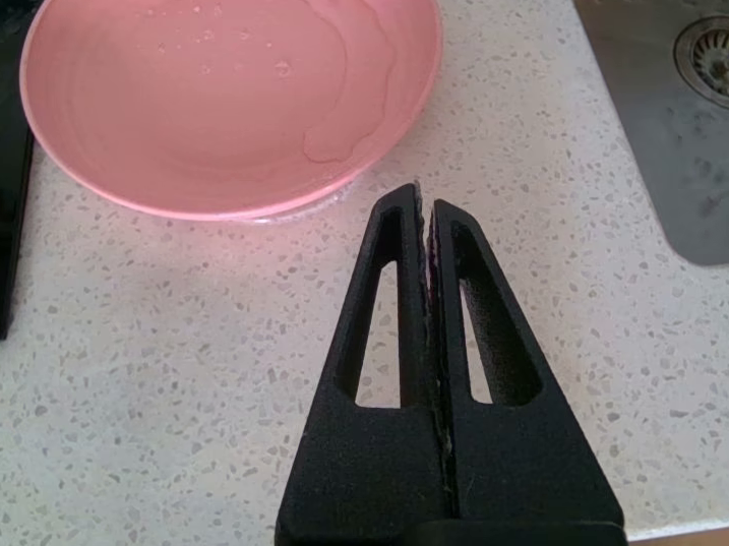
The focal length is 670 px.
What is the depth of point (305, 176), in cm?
30.3
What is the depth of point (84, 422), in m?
0.277
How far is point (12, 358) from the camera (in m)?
0.291
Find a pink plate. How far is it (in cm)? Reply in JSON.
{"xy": [230, 56], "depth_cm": 34.7}
